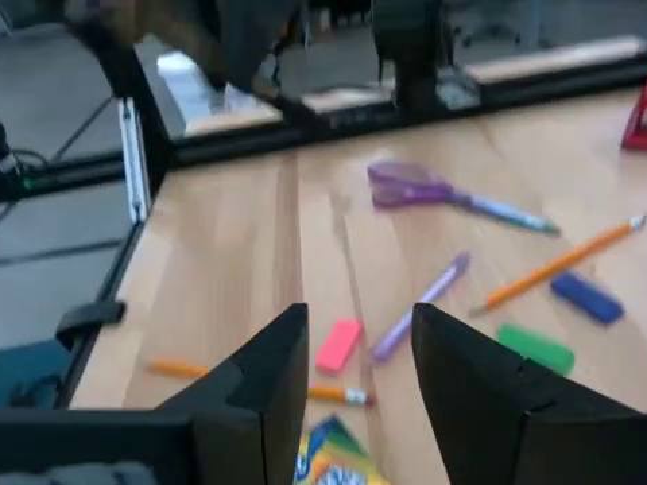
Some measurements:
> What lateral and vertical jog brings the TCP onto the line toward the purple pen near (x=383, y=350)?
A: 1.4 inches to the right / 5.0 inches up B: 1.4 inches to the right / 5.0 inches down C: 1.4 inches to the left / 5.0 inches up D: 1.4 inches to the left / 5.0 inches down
B: 1.4 inches to the right / 5.0 inches down
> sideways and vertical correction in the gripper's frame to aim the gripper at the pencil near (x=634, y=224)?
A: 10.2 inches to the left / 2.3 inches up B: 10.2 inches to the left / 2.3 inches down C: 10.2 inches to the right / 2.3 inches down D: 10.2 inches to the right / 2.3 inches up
C: 10.2 inches to the right / 2.3 inches down
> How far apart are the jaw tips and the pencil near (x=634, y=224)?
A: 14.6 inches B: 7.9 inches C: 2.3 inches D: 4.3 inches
A: 14.6 inches
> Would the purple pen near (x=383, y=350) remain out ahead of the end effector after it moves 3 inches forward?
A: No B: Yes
B: Yes
